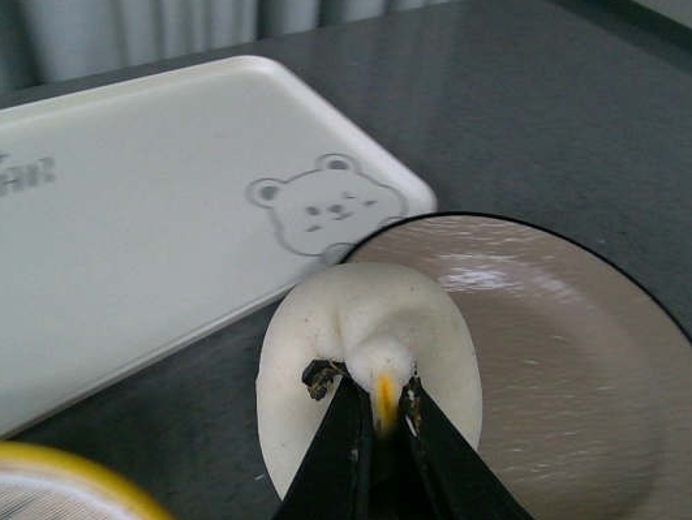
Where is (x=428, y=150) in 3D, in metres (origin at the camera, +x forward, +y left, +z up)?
(0.471, -0.073, 0.097)

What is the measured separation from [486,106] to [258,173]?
0.880 ft

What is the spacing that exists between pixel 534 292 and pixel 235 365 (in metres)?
0.186

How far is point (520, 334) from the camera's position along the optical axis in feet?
1.017

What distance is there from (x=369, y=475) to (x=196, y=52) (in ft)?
1.763

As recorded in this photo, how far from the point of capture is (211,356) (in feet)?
0.940

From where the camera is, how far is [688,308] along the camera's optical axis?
0.380 m

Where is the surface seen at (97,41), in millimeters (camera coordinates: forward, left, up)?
(455, 220, 193)

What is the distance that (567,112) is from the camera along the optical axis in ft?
1.863

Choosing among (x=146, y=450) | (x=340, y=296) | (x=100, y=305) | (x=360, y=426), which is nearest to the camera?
(x=360, y=426)

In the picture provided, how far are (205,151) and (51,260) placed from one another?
6.20 inches

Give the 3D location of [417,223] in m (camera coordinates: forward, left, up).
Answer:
(0.315, -0.043, 0.022)

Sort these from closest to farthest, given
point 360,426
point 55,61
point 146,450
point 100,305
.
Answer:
point 360,426
point 146,450
point 100,305
point 55,61

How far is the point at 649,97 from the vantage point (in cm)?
63.4

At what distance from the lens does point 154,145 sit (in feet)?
1.391

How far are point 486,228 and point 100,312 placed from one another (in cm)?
23.6

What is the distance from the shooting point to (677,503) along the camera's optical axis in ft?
0.756

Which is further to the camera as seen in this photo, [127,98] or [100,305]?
[127,98]

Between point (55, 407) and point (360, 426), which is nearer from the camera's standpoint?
point (360, 426)

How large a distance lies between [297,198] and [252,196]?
35 millimetres

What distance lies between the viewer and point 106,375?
0.873 ft

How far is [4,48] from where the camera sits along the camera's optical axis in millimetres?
430

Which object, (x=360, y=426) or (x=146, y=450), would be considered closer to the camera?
(x=360, y=426)
